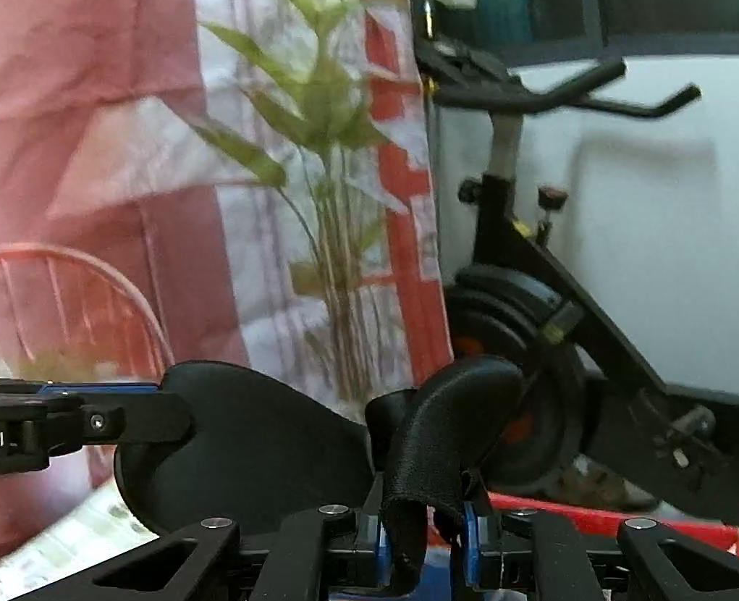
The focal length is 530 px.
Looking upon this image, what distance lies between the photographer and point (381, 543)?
0.089 metres

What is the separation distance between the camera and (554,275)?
3.063ft

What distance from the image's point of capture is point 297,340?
2.632 ft

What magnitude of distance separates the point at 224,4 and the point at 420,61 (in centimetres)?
38.2

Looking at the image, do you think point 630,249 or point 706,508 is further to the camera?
point 630,249

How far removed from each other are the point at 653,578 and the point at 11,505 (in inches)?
27.49

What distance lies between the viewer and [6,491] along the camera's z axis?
51.7 centimetres

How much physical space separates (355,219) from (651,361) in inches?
28.64

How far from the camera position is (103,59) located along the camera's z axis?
55.3 centimetres

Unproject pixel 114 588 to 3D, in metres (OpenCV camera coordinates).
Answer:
(-0.037, 0.039, 0.063)

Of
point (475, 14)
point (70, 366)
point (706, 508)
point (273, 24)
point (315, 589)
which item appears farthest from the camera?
point (475, 14)

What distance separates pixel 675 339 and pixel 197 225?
957mm

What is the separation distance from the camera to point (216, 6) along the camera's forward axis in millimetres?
636

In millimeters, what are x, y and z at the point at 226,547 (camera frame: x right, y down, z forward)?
(-24, 40, 80)

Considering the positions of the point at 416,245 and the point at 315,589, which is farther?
the point at 416,245

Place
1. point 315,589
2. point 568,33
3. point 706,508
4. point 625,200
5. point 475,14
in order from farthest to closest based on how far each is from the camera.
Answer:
point 475,14 > point 568,33 > point 625,200 > point 706,508 > point 315,589

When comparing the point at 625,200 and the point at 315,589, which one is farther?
the point at 625,200

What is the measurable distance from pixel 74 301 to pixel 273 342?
0.300 metres

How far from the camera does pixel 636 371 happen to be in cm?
84.1

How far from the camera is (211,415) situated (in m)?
0.205

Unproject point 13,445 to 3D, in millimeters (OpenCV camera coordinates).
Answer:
(-98, 36, 120)

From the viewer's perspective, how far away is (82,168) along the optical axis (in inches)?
22.09

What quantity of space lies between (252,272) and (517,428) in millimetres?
639
